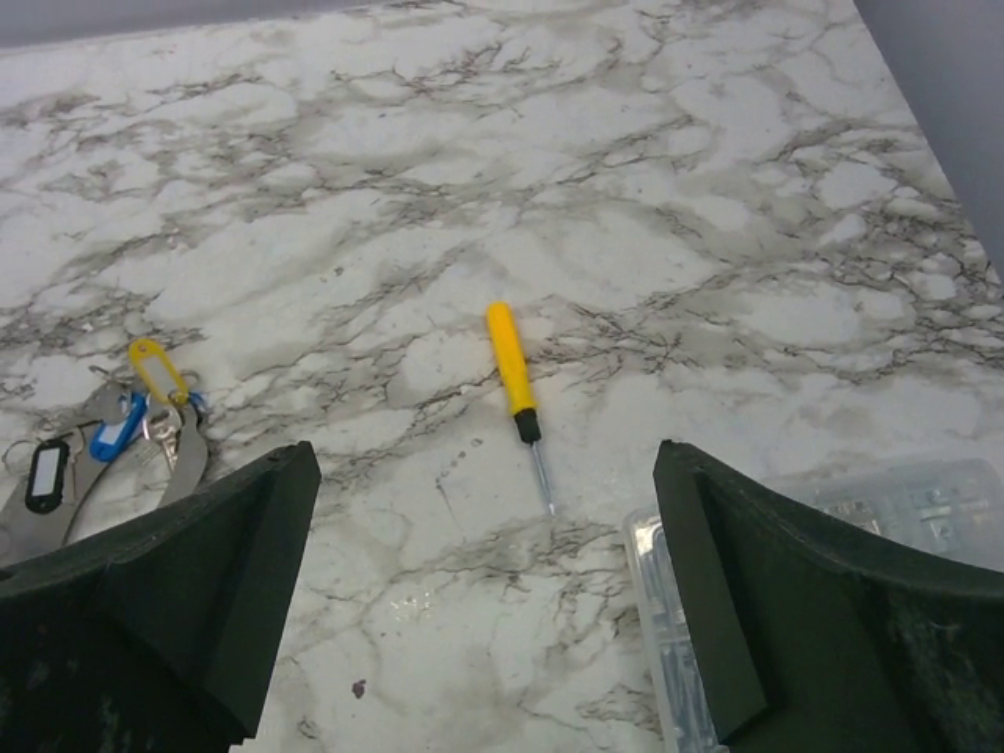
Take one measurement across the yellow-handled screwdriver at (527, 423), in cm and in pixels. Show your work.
Actual size: about 14.3 cm
Endpoints: (495, 303), (552, 515)
Size in pixels = sqrt((552 - 495)^2 + (515 - 303)^2) = 220 px
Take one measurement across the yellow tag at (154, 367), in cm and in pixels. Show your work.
Actual size: about 4.7 cm
Endpoints: (137, 341), (178, 404)
Size in pixels = sqrt((178 - 137)^2 + (404 - 341)^2) = 75 px
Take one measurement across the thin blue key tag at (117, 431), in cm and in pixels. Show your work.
Actual size: about 4.6 cm
Endpoints: (93, 457), (145, 403)
Size in pixels = sqrt((145 - 93)^2 + (457 - 403)^2) = 75 px
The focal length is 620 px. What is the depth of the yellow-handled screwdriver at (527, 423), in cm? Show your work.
Depth = focal length * actual size / size in pixels = 620 * 14.3 / 220 = 40.3 cm
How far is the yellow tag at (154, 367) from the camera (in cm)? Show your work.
Depth = focal length * actual size / size in pixels = 620 * 4.7 / 75 = 38.9 cm
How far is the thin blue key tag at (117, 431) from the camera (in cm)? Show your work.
Depth = focal length * actual size / size in pixels = 620 * 4.6 / 75 = 38.0 cm
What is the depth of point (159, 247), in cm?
46.4
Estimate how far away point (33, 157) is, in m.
0.506
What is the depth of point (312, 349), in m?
0.423
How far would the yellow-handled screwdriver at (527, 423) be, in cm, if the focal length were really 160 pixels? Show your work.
Depth = focal length * actual size / size in pixels = 160 * 14.3 / 220 = 10.4 cm
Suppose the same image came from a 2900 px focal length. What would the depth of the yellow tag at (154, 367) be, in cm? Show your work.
Depth = focal length * actual size / size in pixels = 2900 * 4.7 / 75 = 181.7 cm
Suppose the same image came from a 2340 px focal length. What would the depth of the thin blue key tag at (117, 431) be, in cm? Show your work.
Depth = focal length * actual size / size in pixels = 2340 * 4.6 / 75 = 143.5 cm
